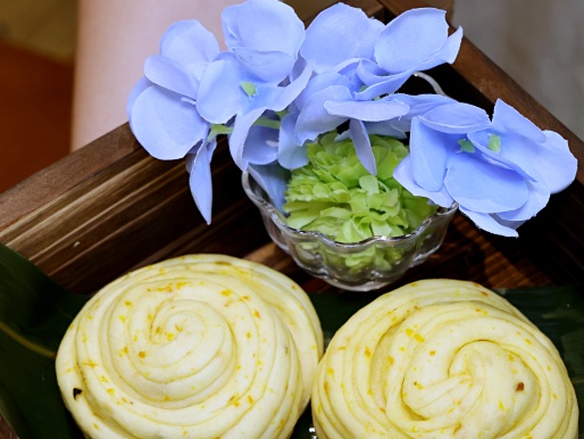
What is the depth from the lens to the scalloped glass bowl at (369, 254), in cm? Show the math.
Edge pixels: (241, 185), (451, 221)
Actual size across the line of sight ~ 6.6 cm
Size in the image = sqrt((451 - 241)**2 + (221 - 185)**2) = 213 px
Focal length ~ 1760 px
Distance from the camera = focal length * actual size / size in the image = 1760 * 6.6 / 213 = 54.5 cm
